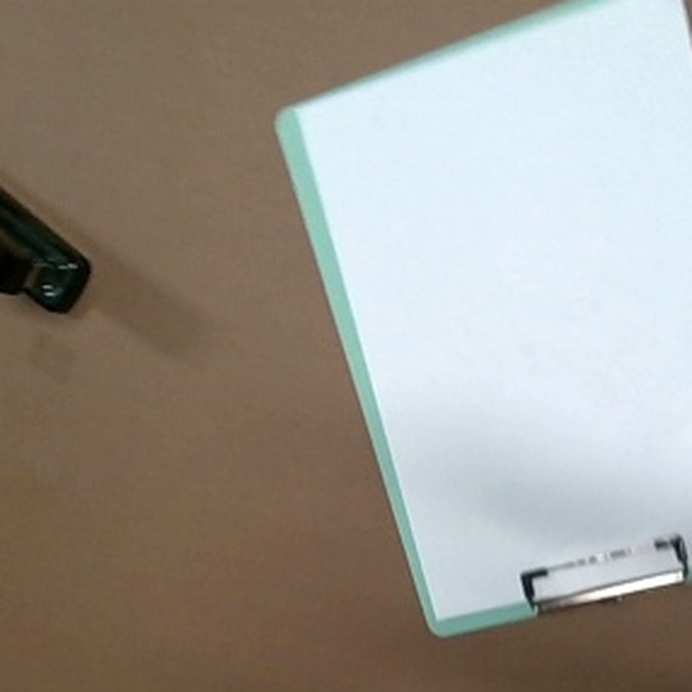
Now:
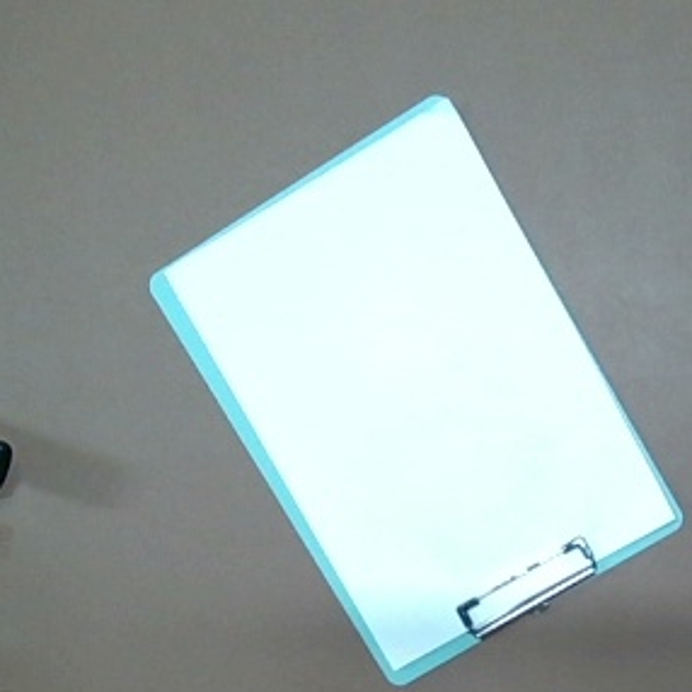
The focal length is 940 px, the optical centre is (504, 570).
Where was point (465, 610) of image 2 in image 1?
[530, 579]
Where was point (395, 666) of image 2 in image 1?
[440, 615]
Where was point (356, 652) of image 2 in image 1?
[402, 587]
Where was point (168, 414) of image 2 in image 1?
[264, 274]
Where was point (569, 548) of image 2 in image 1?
[663, 544]
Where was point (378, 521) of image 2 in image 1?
[462, 455]
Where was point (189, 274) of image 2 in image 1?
[324, 120]
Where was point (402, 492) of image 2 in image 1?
[497, 430]
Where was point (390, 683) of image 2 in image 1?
[430, 631]
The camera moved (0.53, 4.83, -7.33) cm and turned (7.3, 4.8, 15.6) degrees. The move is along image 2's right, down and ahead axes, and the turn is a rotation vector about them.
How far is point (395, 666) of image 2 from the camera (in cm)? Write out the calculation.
In image 1: (440, 615)
Lens distortion: small
Without the rotation = (440, 615) rotated by (-7.3, -4.8, -15.6) degrees = (391, 763)
Disparity in y = 763 - 666 = 97 px
Pixels from centre = 763 - 570 = 193 px
Depth = (focal length * move down - pixels from centre * move ahead) / disparity = (940 * 4.83 - 193 * (-7.33)) / 97 = (4540.2 - (-1414.69)) / 97 = 5954.89 / 97 = 61.4 cm
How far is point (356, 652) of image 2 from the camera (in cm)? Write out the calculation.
In image 1: (402, 587)
Lens distortion: small
Without the rotation = (402, 587) rotated by (-7.3, -4.8, -15.6) degrees = (346, 746)
Disparity in y = 746 - 652 = 94 px
Pixels from centre = 746 - 570 = 176 px
Depth = (focal length * move down - pixels from centre * move ahead) / disparity = (940 * 4.83 - 176 * (-7.33)) / 94 = (4540.2 - (-1290.08)) / 94 = 5830.28 / 94 = 62.0 cm
